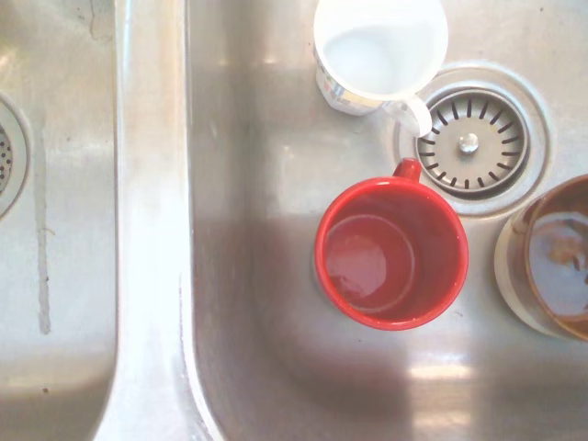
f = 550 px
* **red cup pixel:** [390, 253]
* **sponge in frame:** NO
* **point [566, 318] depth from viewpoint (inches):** 16.8
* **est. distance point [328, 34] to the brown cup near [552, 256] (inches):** 9.5
